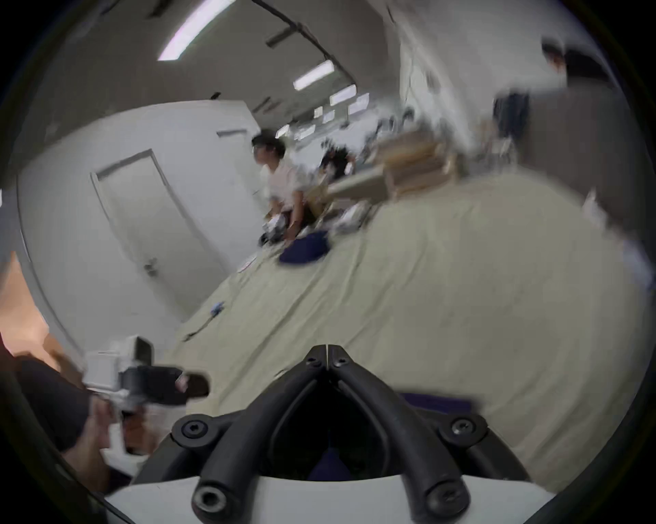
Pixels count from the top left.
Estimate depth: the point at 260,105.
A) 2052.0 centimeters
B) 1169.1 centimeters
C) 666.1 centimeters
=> C) 666.1 centimeters
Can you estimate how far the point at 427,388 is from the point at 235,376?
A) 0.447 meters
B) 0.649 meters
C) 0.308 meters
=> A) 0.447 meters
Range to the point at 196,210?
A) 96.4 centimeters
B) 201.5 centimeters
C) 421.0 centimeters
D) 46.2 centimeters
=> B) 201.5 centimeters
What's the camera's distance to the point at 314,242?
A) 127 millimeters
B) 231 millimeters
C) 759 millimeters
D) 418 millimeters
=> C) 759 millimeters
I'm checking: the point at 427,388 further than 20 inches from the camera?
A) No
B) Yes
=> A) No
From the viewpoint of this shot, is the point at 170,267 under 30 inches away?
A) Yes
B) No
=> B) No
